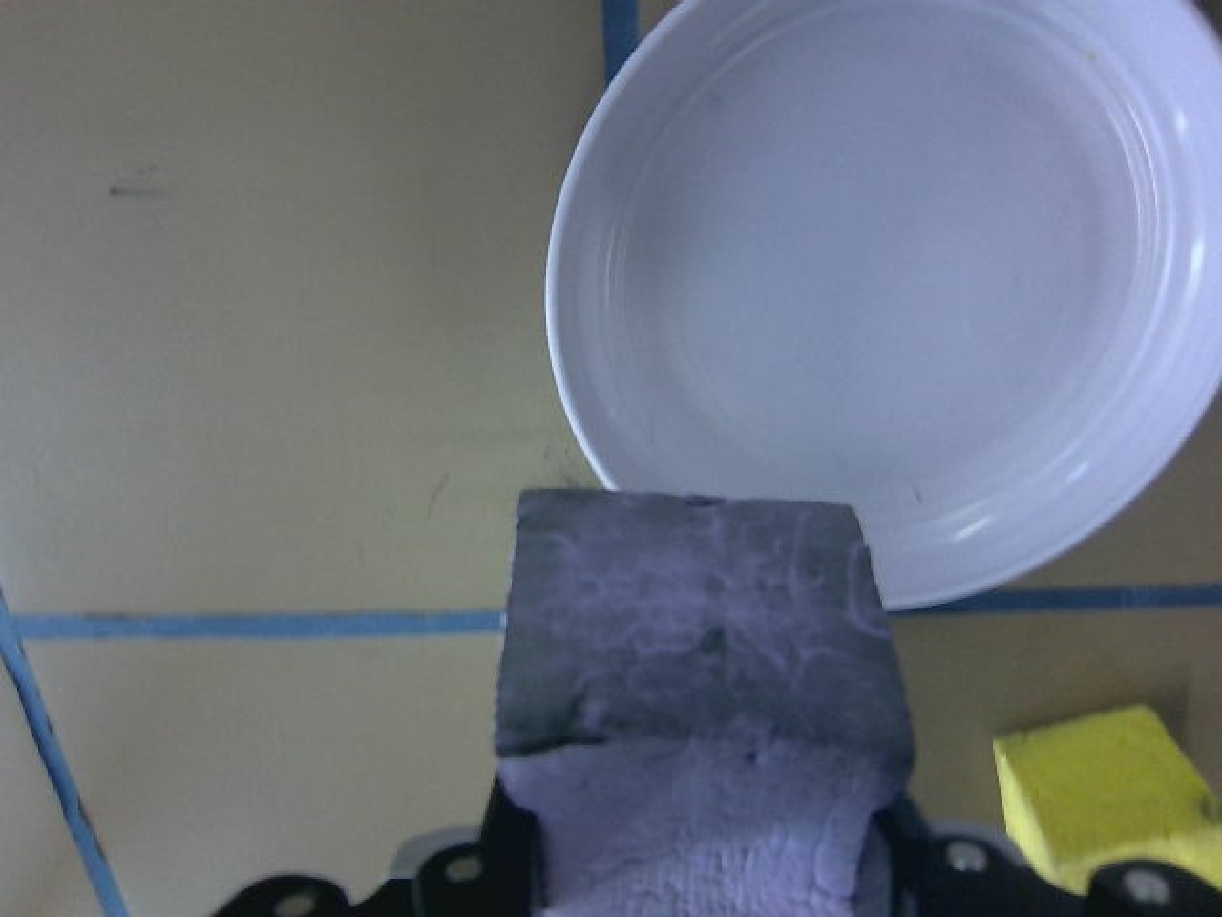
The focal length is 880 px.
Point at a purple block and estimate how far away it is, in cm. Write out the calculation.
Location: (697, 669)
Endpoints: (497, 703), (907, 703)
Size in pixels = 907 − 497 = 410 px
True size ≈ 5.3 cm
Depth = focal length × true size / size in pixels = 880 × 5.3 / 410 = 11.4 cm
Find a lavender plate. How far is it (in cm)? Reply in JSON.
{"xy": [898, 287], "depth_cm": 27.1}
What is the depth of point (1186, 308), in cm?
25.9
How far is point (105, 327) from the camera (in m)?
0.281
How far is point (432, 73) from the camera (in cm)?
25.0
